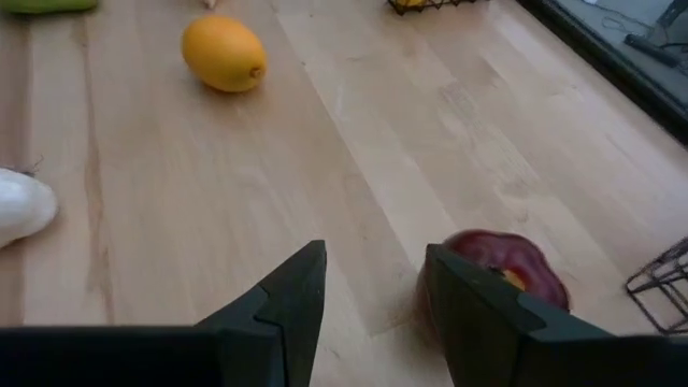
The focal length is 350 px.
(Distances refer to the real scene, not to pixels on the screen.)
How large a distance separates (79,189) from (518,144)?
35.6cm

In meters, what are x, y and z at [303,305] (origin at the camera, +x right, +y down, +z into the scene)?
(-0.009, 0.023, 0.071)

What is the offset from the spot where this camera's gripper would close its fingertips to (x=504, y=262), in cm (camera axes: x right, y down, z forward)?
(6.4, 1.3, 5.4)

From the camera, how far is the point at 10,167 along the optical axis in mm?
256

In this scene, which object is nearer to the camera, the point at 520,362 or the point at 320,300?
the point at 520,362

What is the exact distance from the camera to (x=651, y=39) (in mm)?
1945

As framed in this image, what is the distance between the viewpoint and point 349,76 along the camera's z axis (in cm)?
33.9

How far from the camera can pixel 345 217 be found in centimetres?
25.6

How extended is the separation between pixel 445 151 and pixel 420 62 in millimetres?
117

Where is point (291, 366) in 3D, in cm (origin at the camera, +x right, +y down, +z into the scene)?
(-1.0, 3.2, 6.4)

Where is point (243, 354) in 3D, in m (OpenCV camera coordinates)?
(-0.012, 0.018, 0.040)

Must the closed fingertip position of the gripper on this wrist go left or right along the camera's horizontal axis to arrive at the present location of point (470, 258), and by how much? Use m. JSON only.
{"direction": "right", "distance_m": 0.049}

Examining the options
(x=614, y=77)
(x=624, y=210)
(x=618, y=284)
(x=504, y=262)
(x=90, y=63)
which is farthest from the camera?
(x=614, y=77)

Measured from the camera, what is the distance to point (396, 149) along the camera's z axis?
295 mm

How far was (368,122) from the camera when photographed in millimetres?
310

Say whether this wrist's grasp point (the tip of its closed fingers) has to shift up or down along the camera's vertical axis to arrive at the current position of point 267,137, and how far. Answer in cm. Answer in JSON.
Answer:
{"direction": "up", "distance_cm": 6.7}

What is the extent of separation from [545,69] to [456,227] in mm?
235

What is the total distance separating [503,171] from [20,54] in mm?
449

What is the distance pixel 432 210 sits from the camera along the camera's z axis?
26.5 centimetres

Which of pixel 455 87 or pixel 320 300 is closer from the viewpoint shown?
pixel 320 300

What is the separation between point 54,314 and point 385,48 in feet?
1.155

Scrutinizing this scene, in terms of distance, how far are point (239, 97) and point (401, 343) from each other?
243mm

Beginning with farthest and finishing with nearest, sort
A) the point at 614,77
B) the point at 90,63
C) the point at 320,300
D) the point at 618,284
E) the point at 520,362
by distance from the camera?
the point at 614,77, the point at 90,63, the point at 618,284, the point at 320,300, the point at 520,362

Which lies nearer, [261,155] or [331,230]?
[331,230]

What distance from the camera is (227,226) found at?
245mm

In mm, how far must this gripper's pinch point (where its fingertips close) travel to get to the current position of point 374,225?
146

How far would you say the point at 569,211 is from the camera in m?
0.275
